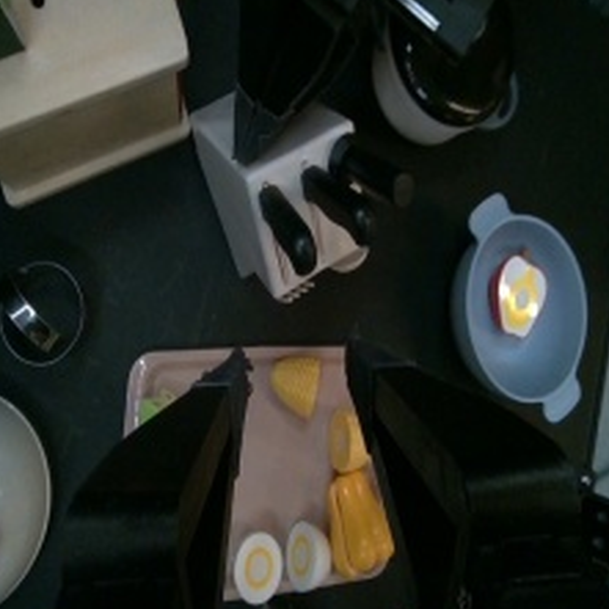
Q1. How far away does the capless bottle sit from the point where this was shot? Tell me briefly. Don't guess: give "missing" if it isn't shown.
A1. missing

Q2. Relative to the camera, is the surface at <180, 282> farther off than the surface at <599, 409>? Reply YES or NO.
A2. NO

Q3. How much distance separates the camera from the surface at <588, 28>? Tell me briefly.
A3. Seen from the camera, the surface at <588, 28> lies at a depth of 0.569 metres.

